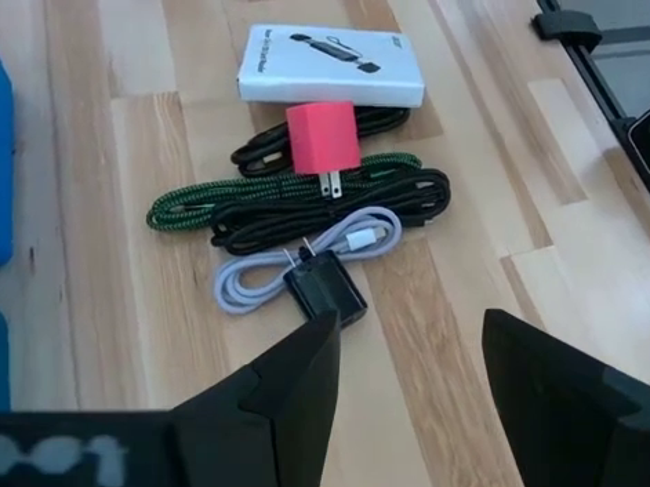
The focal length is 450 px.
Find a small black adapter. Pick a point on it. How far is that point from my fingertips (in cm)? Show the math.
Where the fingertips would meet: at (417, 331), depth ~ 11.0 cm
Small black adapter: at (319, 282), depth ~ 23.9 cm
Ahead = object depth - fingertip depth = 23.9 - 11.0 = 12.9 cm
Right of the fingertips ~ -4.0 cm
Down from the fingertips ~ -0.3 cm
Distance = sqrt(ahead**2 + right**2 + down**2) = sqrt(12.9**2 + (-4.0)**2 + (-0.3)**2) = 13.5 cm
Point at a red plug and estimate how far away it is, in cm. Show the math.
Pixel: (325, 144)
Opposite edges: (319, 103), (332, 196)
Apparent size = sqrt((332 - 319)**2 + (196 - 103)**2) = 94 px
Real size ~ 5.5 cm
Depth = focal length * real size / apparent size = 450 * 5.5 / 94 = 26.3 cm
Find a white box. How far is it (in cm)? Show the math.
Pixel: (309, 62)
Opposite edges: (244, 62), (419, 69)
Apparent size = sqrt((419 - 244)**2 + (69 - 62)**2) = 175 px
Real size ~ 11.4 cm
Depth = focal length * real size / apparent size = 450 * 11.4 / 175 = 29.3 cm
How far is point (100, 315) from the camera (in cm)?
24.4
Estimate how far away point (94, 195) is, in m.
0.270
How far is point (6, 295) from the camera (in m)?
0.239
